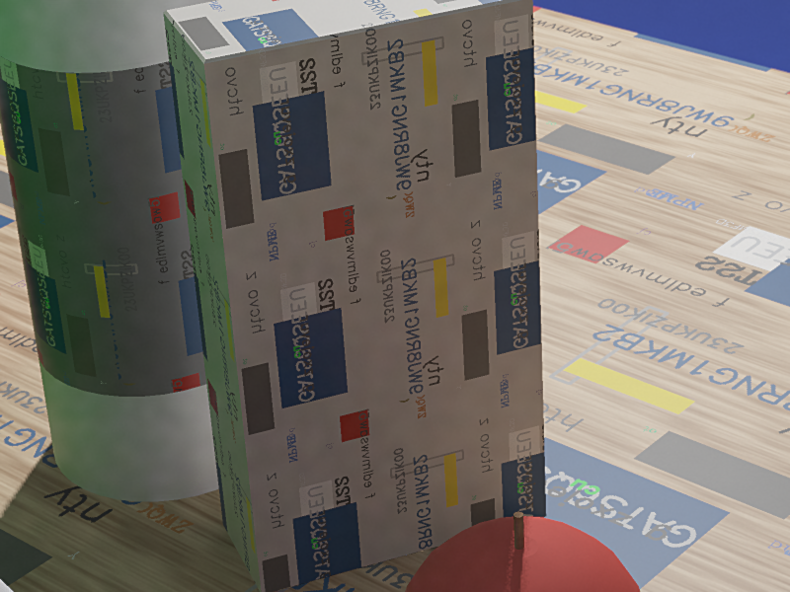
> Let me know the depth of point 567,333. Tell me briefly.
The estimated depth of point 567,333 from the camera is 30.4 in.
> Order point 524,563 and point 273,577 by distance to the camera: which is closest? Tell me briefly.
For point 524,563 versus point 273,577, closer to the camera is point 524,563.
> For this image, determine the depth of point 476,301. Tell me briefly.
From the viewpoint of this photo, point 476,301 is 24.7 in away.
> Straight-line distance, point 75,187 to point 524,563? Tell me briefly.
Point 75,187 and point 524,563 sit about 7.3 in from each other.
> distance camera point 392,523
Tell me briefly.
Looking through the camera, point 392,523 is about 25.7 in away.
